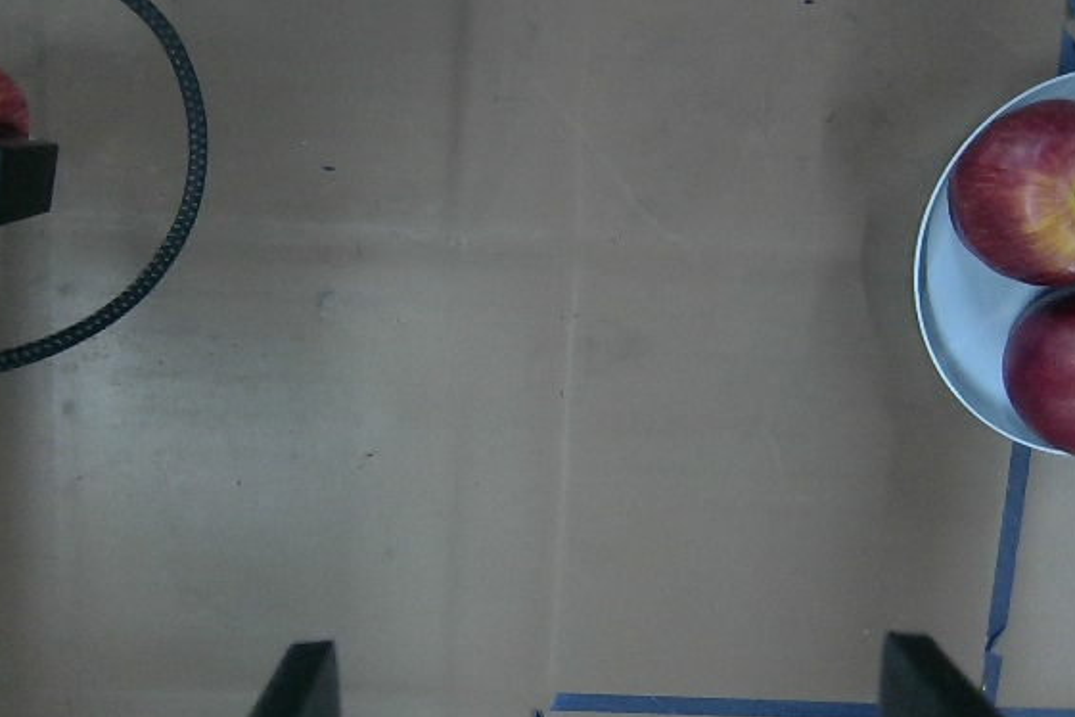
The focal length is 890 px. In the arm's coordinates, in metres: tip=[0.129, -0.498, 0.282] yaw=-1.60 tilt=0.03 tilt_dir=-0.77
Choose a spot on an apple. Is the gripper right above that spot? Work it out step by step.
Apple: at (1047, 192)
Spot straight below the gripper: (554, 412)
Gap right in the picture ≈ 0.199 m
Gap up in the picture ≈ 0.097 m
Picture right, in the arm's axes = (cos(yaw), sin(yaw)) = (cos(-1.60), sin(-1.60)) = (-0.029, -1.000)
Picture up, in the arm's axes = (-sin(yaw), cos(yaw)) = (1.000, -0.029)
Move = gap right × picture right + gap up × picture up = 0.199 × (-0.029, -1.000) + 0.097 × (1.000, -0.029) = (0.091, -0.202) m
New position = tip + move = (0.129, -0.498) + (0.091, -0.202) = (0.220, -0.700) m
Length of the move = √(0.091² + (-0.202)²) = 0.222 m
Lined up (within 0.02 m)? 0.222 ≥ 0.02, so no
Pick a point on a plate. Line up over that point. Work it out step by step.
Plate: at (970, 303)
Spot straight below the gripper: (554, 412)
Gap right in the picture ≈ 0.202 m
Gap up in the picture ≈ 0.049 m
Picture right, in the arm's axes = (cos(yaw), sin(yaw)) = (cos(-1.60), sin(-1.60)) = (-0.029, -1.000)
Picture up, in the arm's axes = (-sin(yaw), cos(yaw)) = (1.000, -0.029)
Move = gap right × picture right + gap up × picture up = 0.202 × (-0.029, -1.000) + 0.049 × (1.000, -0.029) = (0.043, -0.203) m
New position = tip + move = (0.129, -0.498) + (0.043, -0.203) = (0.172, -0.701) m
Length of the move = √(0.043² + (-0.203)²) = 0.208 m
Lined up before moving (within 0.02 m)? 0.208 ≥ 0.02, so no
